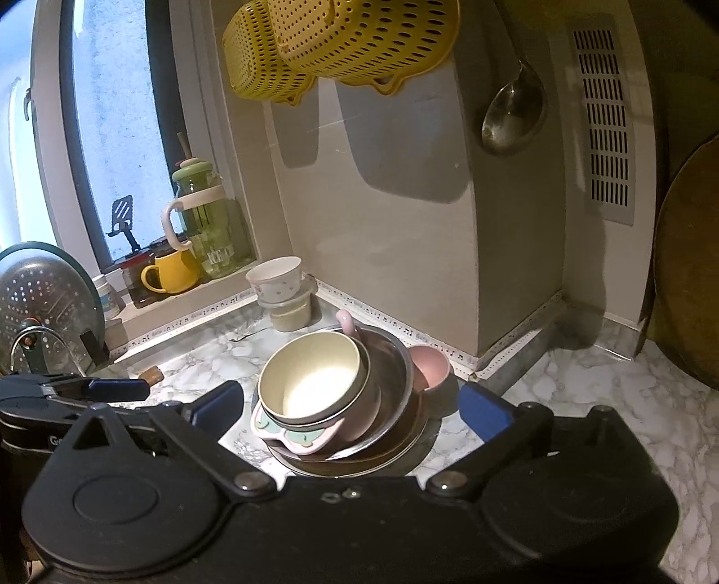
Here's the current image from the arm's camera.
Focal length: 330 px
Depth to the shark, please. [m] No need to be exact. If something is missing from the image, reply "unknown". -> unknown
Locate a ladle and estimate the distance from the camera (m). If something is missing from the image, reply "unknown". -> (513, 111), 0.23m
Which is more close to camera, the cream bowl at (310, 380) or the surface at (422, 68)? If something is missing from the image, reply "unknown". -> the surface at (422, 68)
Give a pixel on the steel basin, and its distance along the optical axis in m. If something is missing from the image, reply "unknown". -> (395, 359), 0.37m
Point to a pink bowl. If something is missing from the image, reply "unknown". -> (428, 363)
How far is the surface at (339, 261) from me, looking through this camera, in m? No need to be exact. -> roughly 0.56m
